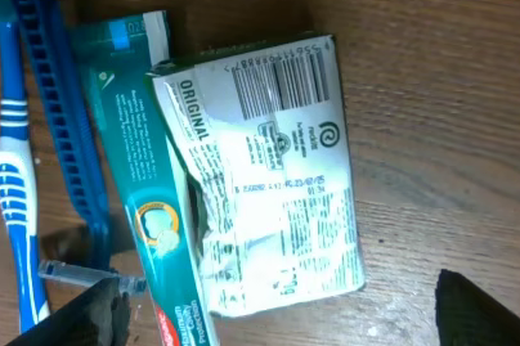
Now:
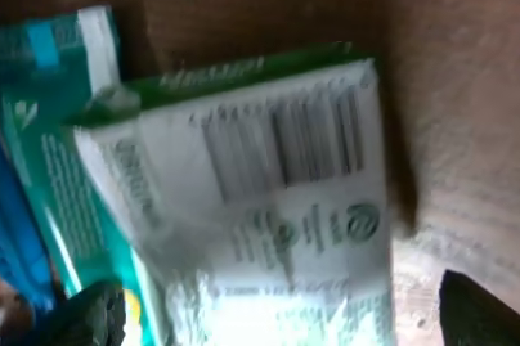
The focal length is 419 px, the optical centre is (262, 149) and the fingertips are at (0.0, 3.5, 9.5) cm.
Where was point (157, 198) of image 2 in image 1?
[204, 118]
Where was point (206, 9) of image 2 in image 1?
[226, 11]
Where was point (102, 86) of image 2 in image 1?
[158, 61]
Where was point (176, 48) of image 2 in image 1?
[205, 37]
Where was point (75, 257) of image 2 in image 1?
[133, 182]
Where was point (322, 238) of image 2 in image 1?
[305, 146]
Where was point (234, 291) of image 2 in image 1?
[249, 188]
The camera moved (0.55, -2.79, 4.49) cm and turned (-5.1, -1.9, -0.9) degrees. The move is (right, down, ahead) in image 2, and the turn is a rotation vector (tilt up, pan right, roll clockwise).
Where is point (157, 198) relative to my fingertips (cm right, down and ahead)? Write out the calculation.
In image 1: (204, 118)
Lens distortion: small
Without the rotation = (204, 118) rotated by (5.1, 1.9, 0.9) degrees = (218, 80)
Disparity in y = 80 − 198 = -118 px
Pixels from centre = 80 − 149 = -69 px
Depth = (focal length × move down − pixels from centre × move ahead) ÷ disparity = (419 × (-2.79) − (-69) × 4.49) ÷ (-118) = (-1169.01 − (-309.81)) ÷ (-118) = -859.2 ÷ (-118) = 7.3 cm
Right of the camera = (x − centre x) × depth ÷ focal length = (157 − 262) × 7.3 ÷ 419 = -1.8 cm
Down from the camera = (y − centre y) × depth ÷ focal length = (198 − 149) × 7.3 ÷ 419 = 0.9 cm
From the fingertips = (right, down, depth) − fingertips = (-1.8, 0.9, 7.3) − (0.0, 3.5, 9.5) = (-1.8, -2.6, -2.2) cm
Is that point where the fingertips would close? no
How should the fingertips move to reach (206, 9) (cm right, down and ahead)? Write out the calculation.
In image 1: (226, 11)
Lens distortion: small
Without the rotation = (226, 11) rotated by (5.1, 1.9, 0.9) degrees = (242, -32)
Disparity in y = -32 − 9 = -41 px
Pixels from centre = -32 − 149 = -181 px
Depth = (focal length × move down − pixels from centre × move ahead) ÷ disparity = (419 × (-2.79) − (-181) × 4.49) ÷ (-41) = (-1169.01 − (-812.69)) ÷ (-41) = -356.32 ÷ (-41) = 8.7 cm
Right of the camera = (x − centre x) × depth ÷ focal length = (206 − 262) × 8.7 ÷ 419 = -1.2 cm
Down from the camera = (y − centre y) × depth ÷ focal length = (9 − 149) × 8.7 ÷ 419 = -2.9 cm
From the fingertips = (right, down, depth) − fingertips = (-1.2, -2.9, 8.7) − (0.0, 3.5, 9.5) = (-1.2, -6.4, -0.8) cm
Is that point where the fingertips would close? no
